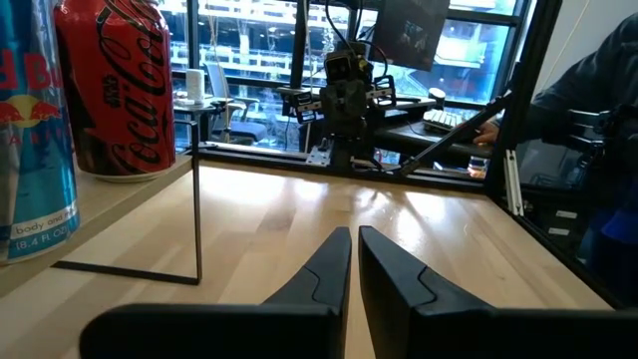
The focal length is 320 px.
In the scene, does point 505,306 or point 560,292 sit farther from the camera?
point 560,292

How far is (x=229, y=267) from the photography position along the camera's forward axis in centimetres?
39.4

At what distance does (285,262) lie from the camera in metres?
0.418

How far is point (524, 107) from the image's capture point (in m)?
0.682

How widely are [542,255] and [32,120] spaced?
62.3 cm

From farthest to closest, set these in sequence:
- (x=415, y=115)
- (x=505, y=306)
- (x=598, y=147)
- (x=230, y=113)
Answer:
(x=230, y=113)
(x=415, y=115)
(x=598, y=147)
(x=505, y=306)

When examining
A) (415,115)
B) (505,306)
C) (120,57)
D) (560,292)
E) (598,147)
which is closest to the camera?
(120,57)

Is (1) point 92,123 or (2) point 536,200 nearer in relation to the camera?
(1) point 92,123

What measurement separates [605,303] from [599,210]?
465mm

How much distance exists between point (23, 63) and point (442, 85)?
3924 mm

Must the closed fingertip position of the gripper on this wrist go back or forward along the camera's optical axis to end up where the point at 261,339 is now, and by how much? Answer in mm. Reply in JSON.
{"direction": "back", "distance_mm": 74}

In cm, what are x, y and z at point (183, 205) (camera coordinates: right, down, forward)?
(-23.0, 3.8, 53.6)

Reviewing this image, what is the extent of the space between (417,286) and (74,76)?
0.765 ft

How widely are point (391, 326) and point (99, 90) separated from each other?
0.724ft

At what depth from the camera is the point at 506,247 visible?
1.716 feet

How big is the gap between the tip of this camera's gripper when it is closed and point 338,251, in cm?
2.7

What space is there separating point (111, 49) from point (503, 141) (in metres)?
0.747

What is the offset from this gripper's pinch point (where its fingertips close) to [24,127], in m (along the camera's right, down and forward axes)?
(-0.132, -0.042, 0.021)

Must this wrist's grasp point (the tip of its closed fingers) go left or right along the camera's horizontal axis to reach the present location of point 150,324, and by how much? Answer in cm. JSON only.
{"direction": "left", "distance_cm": 2.9}

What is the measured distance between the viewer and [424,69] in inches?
53.40

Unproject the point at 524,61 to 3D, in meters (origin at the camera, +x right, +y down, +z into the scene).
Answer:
(0.417, -0.250, 0.657)

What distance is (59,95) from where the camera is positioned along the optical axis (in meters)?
0.143

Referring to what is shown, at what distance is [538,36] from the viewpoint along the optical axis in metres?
0.633

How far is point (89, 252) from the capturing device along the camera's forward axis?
39.1cm

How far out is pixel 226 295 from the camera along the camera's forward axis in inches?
13.74

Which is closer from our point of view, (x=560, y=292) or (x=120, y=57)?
(x=120, y=57)

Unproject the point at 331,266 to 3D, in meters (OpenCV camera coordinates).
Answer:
(0.002, 0.019, 0.074)
